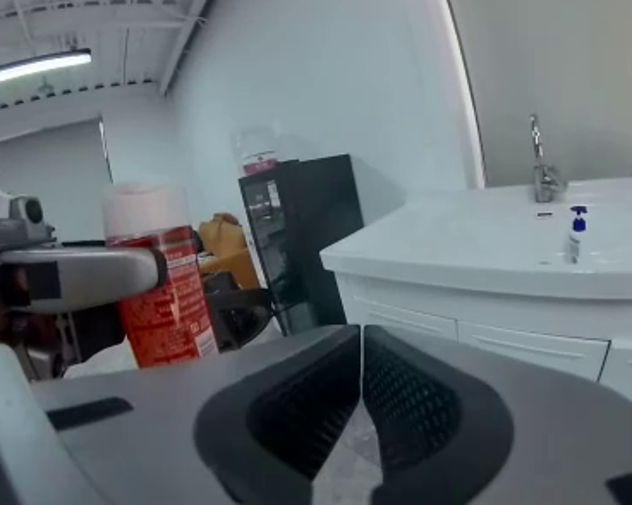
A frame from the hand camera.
Please report the distance between the lens and pixel column 423, row 60. No need to be exact.
Pixel column 423, row 60 lies at roughly 27 inches from the camera.
Distance of pixel column 160, row 261 from the lens? No need to be exact.
The distance from the camera to pixel column 160, row 261 is 6 inches.
Estimate the camera's range to pixel column 555, row 129. No need to be exact.
The camera is separated from pixel column 555, row 129 by 23 inches.
